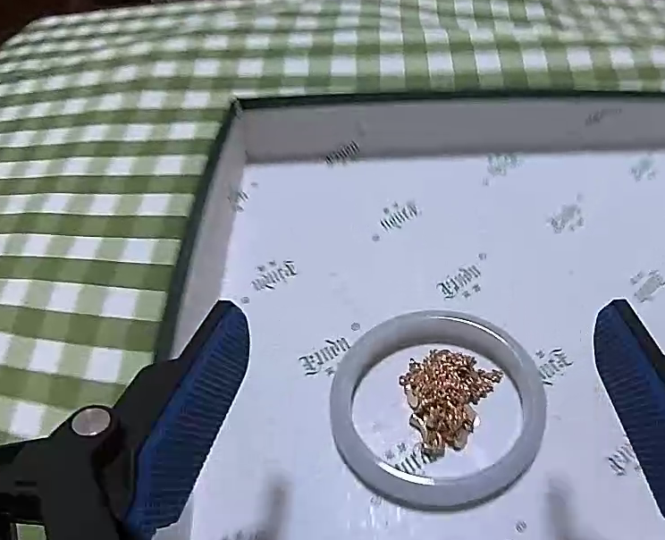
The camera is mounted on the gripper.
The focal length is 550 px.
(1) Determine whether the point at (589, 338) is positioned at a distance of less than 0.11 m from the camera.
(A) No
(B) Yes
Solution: (A)
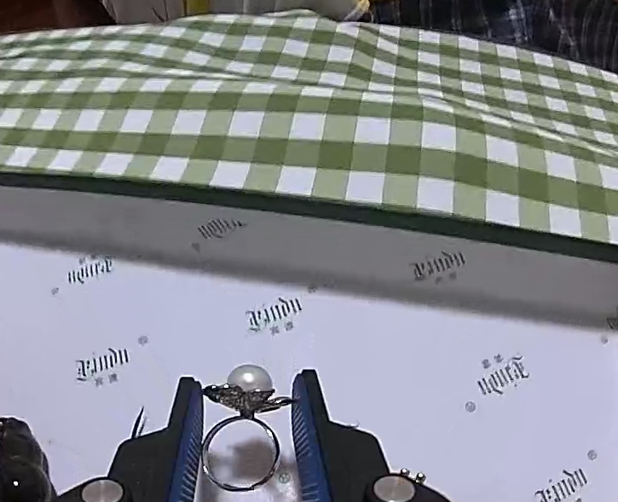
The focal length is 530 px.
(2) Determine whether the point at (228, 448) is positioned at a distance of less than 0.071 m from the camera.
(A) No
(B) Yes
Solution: (A)
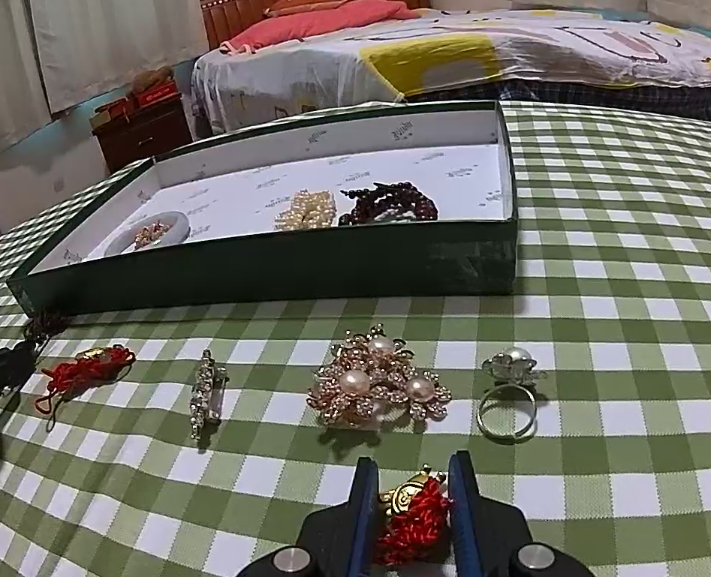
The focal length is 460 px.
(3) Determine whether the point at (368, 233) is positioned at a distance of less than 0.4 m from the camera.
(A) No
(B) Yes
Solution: (B)
